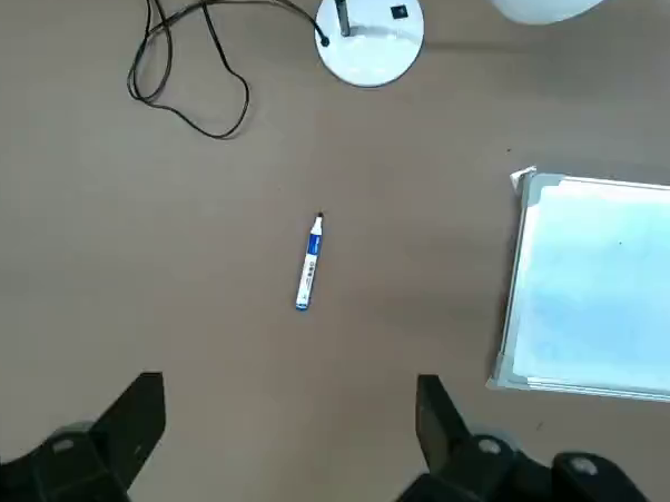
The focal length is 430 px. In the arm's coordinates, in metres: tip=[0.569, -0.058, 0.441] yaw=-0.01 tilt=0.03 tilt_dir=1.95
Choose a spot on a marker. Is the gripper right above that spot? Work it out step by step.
Marker: at (308, 262)
Going straight down, the gripper lands at: (319, 247)
Offset right in the image ~ -0.015 m
Offset up in the image ~ -0.019 m
Image right, in the arm's axes = (cos(yaw), sin(yaw)) = (cos(-0.01), sin(-0.01)) = (1.000, -0.010)
Image up, in the arm's axes = (-sin(yaw), cos(yaw)) = (0.010, 1.000)
Move = offset right * image right + offset up * image up = -0.015 * (1.000, -0.010) + (-0.019) * (0.010, 1.000) = (-0.015, -0.019) m
Target = tip + move = (0.569, -0.058) + (-0.015, -0.019) = (0.554, -0.077) m
Distance to move = sqrt((-0.015)**2 + (-0.019)**2) = 0.024 m
Lined up (within 0.02 m)? 0.024 >= 0.02, so no
